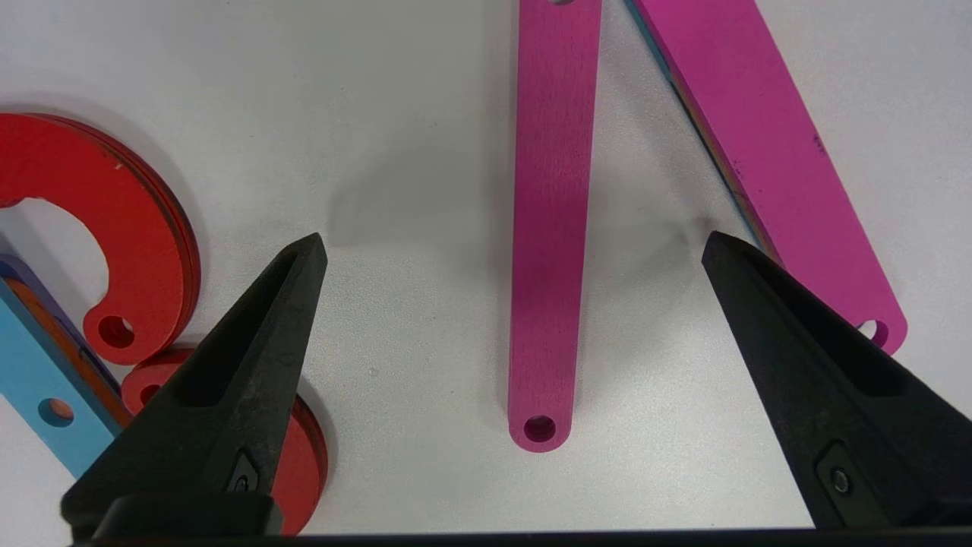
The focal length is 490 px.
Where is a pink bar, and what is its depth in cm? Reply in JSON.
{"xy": [558, 27], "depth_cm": 10.8}
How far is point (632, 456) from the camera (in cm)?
14.9
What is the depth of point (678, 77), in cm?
10.9
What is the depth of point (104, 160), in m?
0.118
